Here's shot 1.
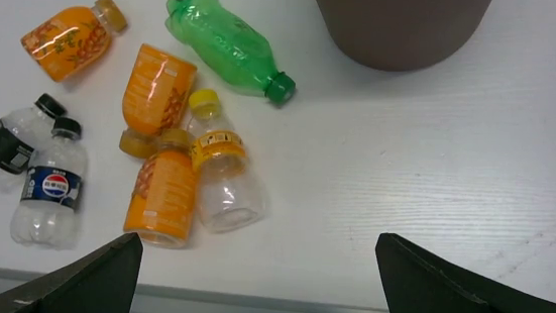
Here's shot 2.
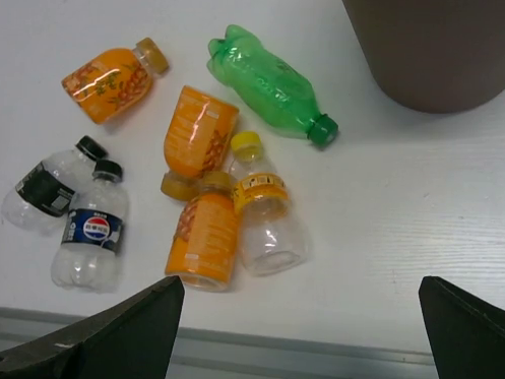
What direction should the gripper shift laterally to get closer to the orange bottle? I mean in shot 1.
left

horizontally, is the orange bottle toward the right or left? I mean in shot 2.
left

